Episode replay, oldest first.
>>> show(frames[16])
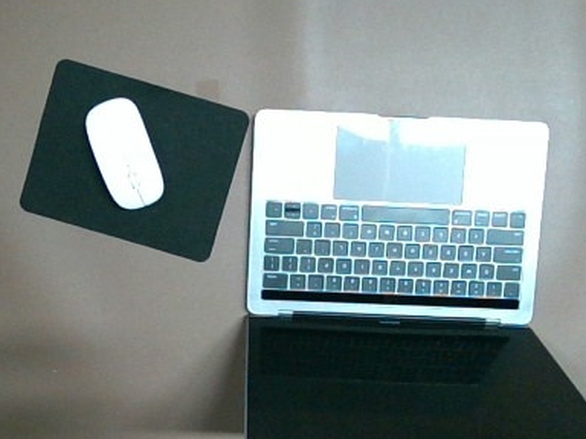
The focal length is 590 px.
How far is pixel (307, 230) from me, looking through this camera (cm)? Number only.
62.1
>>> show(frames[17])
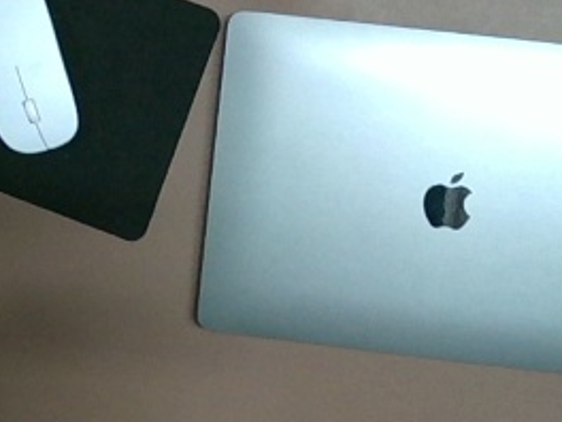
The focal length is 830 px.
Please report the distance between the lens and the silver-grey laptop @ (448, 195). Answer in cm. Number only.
54.3
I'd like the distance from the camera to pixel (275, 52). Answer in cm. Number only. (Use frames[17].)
52.7
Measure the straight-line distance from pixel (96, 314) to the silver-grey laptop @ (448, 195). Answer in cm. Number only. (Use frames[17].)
24.6
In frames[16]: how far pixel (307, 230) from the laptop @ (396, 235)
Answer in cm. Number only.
9.2
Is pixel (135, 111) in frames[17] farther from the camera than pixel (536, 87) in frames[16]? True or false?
false
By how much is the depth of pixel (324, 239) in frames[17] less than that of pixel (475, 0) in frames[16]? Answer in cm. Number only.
9.8
